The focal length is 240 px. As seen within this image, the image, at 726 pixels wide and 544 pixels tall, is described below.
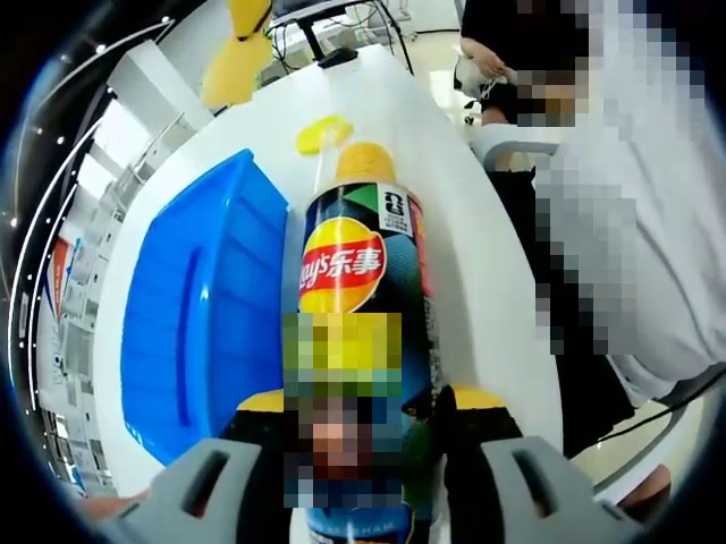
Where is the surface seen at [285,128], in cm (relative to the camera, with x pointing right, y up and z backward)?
(-12.8, 22.0, -29.0)

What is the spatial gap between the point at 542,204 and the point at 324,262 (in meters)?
0.23

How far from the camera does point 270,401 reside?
0.276 ft

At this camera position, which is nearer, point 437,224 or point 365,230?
point 365,230

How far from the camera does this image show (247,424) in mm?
66

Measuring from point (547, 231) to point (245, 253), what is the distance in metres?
0.26

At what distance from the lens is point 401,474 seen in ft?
0.20

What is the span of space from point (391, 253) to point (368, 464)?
7.8 centimetres

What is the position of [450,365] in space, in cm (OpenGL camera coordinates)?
(4.6, -5.1, -12.5)

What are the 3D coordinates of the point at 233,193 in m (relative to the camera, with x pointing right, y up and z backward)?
(-0.088, 0.053, -0.127)

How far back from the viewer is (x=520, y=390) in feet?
0.35

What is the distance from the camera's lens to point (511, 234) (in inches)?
5.62

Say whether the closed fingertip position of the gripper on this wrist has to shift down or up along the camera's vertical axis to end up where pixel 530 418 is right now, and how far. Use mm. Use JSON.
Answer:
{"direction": "down", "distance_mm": 33}

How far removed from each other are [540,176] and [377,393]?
0.29 metres

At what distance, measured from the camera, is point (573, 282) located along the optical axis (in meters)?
0.16

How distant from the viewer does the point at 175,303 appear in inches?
7.70

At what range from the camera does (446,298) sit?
14.1 cm

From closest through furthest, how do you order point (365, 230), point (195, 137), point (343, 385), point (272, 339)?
point (343, 385), point (365, 230), point (272, 339), point (195, 137)

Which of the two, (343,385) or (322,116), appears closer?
(343,385)

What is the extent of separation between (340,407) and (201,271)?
0.23 meters

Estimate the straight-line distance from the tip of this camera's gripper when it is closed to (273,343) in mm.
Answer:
69

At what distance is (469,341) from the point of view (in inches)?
5.01

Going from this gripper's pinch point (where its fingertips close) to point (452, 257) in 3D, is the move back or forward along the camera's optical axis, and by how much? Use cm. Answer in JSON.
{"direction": "forward", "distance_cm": 2.5}

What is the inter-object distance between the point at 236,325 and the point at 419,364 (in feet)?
0.32

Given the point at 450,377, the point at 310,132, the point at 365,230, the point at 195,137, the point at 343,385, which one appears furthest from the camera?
the point at 195,137

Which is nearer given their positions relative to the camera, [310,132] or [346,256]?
[346,256]

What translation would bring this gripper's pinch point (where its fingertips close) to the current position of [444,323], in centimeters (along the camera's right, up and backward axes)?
(4.6, 2.2, -1.1)
